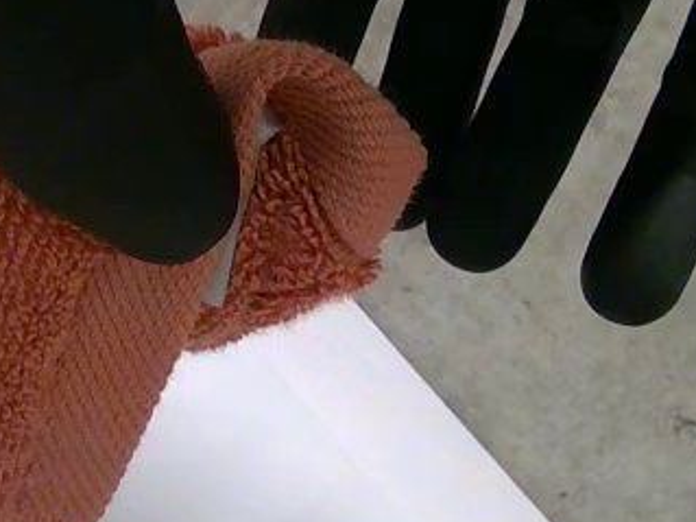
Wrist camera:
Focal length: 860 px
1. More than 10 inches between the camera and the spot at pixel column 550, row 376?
Yes.
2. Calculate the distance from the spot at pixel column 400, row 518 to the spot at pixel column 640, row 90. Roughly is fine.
12 inches.
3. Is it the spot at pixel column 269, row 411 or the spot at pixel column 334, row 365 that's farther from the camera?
The spot at pixel column 334, row 365.
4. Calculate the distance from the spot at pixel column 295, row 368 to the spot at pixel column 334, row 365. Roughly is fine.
2 inches.
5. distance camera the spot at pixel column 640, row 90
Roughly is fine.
21 inches.
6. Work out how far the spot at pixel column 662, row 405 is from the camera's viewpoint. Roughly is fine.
21 inches.
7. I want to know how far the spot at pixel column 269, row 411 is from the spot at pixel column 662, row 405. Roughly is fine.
11 inches.
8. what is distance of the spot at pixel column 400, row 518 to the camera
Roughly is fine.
16 inches.
